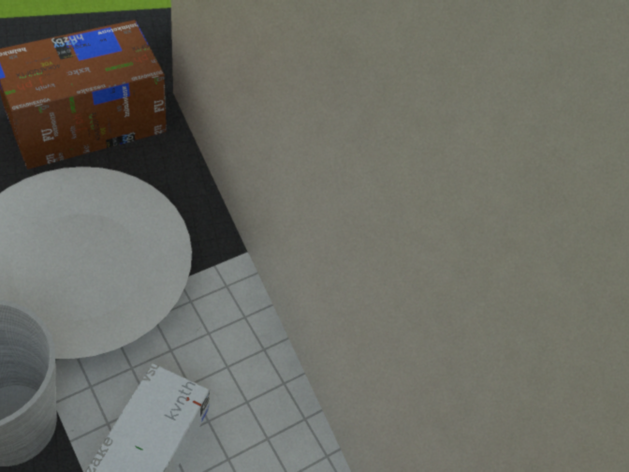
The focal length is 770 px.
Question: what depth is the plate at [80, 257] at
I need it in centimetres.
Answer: 59.4 cm.

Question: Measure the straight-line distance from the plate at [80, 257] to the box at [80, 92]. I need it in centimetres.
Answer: 12.8 cm.

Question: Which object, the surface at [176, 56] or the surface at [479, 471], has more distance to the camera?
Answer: The surface at [176, 56].

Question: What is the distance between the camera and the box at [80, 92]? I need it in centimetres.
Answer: 60.0 cm.

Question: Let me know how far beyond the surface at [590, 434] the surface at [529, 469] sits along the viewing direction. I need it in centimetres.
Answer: 4.5 cm.

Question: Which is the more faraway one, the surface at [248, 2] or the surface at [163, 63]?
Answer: The surface at [163, 63].

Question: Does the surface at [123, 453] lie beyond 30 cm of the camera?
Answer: Yes.

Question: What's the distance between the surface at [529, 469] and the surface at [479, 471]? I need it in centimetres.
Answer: 4.5 cm.

